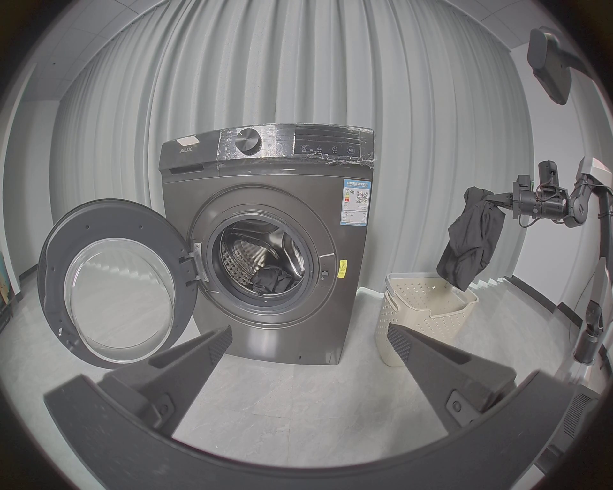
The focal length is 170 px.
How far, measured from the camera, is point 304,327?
531 mm

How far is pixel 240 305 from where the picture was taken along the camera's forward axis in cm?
52.0

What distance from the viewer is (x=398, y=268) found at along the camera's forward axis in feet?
3.59

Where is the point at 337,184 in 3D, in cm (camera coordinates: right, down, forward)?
(7.4, -14.0, 37.5)

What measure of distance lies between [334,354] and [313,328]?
0.19m

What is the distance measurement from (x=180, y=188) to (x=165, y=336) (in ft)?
1.33

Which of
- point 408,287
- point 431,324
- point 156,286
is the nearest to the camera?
point 156,286

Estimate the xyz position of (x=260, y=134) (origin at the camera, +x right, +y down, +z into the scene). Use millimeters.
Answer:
(-110, -262, 343)

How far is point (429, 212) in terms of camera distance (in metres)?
0.92

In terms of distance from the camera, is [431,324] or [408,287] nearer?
[431,324]

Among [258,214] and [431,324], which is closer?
[258,214]

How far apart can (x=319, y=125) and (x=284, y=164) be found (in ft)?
0.41

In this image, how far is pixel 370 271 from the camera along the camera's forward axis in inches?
44.70

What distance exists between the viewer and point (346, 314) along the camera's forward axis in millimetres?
506

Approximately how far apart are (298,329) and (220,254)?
369 mm

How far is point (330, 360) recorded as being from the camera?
602 mm

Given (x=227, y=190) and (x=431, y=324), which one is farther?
(x=431, y=324)

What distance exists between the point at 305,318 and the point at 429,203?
1.01 metres

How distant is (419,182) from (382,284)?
2.408ft

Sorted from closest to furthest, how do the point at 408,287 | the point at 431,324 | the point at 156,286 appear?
the point at 156,286
the point at 431,324
the point at 408,287

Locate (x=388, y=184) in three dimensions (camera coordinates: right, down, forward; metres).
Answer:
(0.502, -0.366, 0.924)

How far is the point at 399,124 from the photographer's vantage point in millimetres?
761

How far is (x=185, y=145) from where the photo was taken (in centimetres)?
35.1
